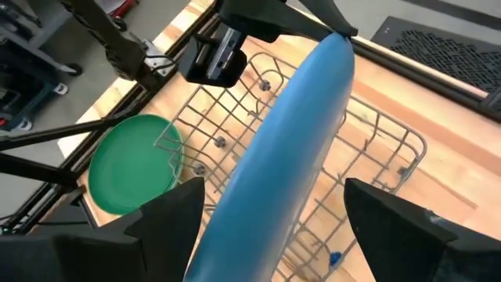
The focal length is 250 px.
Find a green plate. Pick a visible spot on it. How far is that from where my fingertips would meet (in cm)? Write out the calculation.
Where the fingertips would meet: at (276, 185), depth ≈ 10.9 cm
Green plate: at (133, 173), depth ≈ 63.0 cm
Forward = object depth − fingertip depth = 63.0 − 10.9 = 52.1 cm
Right of the fingertips ≈ -30.7 cm
Down from the fingertips ≈ 6.0 cm
Total distance = √(forward² + right² + down²) = √(52.1² + (-30.7)² + 6.0²) = 60.8 cm
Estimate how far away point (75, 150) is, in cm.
74.3
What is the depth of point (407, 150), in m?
0.455
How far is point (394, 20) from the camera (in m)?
0.766
